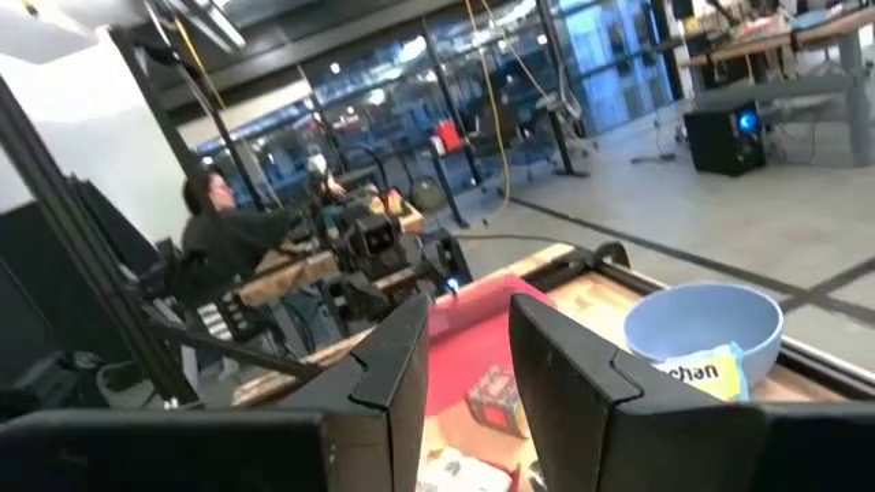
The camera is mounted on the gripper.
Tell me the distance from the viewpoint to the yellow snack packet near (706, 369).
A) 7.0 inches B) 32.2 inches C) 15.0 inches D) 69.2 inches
C
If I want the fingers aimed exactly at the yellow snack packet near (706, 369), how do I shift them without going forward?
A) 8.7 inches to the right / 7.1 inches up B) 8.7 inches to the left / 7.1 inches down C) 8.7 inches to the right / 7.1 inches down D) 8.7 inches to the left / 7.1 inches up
C
